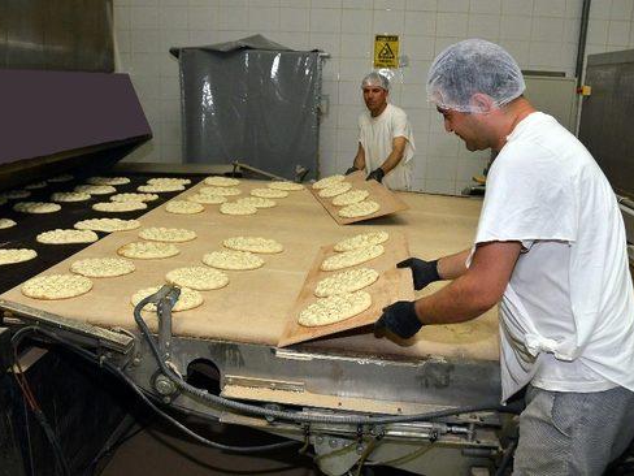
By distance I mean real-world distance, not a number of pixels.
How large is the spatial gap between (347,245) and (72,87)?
2.25m

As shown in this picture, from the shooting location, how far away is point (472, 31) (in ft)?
18.7

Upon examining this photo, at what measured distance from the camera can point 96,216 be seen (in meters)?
3.52

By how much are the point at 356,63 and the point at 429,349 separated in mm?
4434

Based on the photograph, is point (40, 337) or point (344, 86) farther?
point (344, 86)

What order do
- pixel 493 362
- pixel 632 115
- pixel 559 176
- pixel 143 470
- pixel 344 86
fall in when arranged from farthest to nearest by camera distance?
pixel 344 86 > pixel 143 470 > pixel 632 115 > pixel 493 362 > pixel 559 176

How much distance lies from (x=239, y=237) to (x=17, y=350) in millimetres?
1345

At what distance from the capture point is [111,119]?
4.27 meters

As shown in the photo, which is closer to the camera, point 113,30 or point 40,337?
point 40,337

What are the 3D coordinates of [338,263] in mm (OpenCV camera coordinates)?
(95, 113, 2622)

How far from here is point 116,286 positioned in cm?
240

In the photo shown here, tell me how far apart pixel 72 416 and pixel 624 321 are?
2.20 m

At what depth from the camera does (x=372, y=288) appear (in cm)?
224

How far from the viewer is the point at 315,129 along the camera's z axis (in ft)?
17.4

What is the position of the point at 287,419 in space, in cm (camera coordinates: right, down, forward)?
(-9, 56, 181)

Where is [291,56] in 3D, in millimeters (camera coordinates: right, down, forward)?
(-224, -1598, 5178)

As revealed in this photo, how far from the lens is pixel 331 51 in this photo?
5830 mm

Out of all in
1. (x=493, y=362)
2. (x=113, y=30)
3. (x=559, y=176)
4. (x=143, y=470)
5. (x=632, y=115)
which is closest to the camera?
(x=559, y=176)

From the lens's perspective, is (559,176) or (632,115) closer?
(559,176)

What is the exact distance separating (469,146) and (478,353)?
0.66m

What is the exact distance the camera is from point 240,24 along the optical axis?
5861mm

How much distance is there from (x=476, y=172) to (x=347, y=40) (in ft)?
6.06

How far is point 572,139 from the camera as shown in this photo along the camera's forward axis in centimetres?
157
